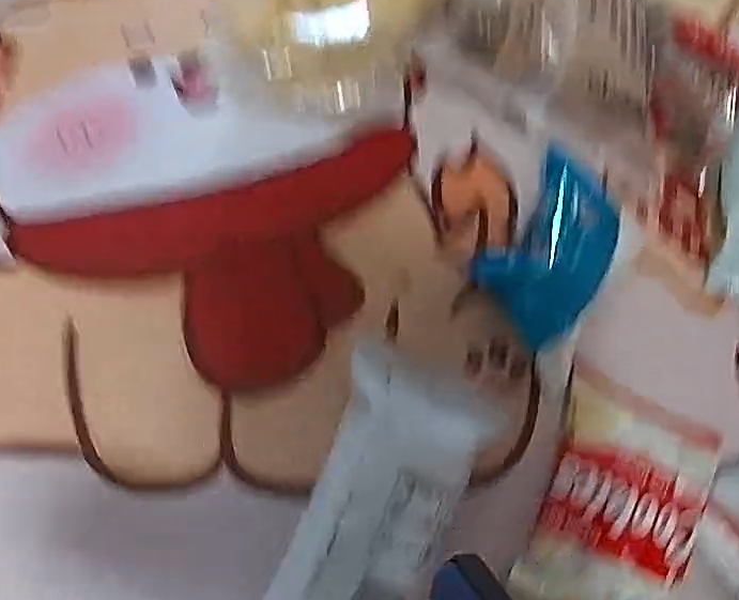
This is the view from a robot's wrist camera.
### the blue packet at (552,260) further than 490 mm from cam
no

### Distance of the red-and-white packet at (627,506) from camera < 100 mm?
no

### Looking at this photo, what's the depth of the spot at pixel (186,410) (mm)?
180

### Where along the depth axis is the spot at pixel (478,460), counting from the camera (mm)?
195

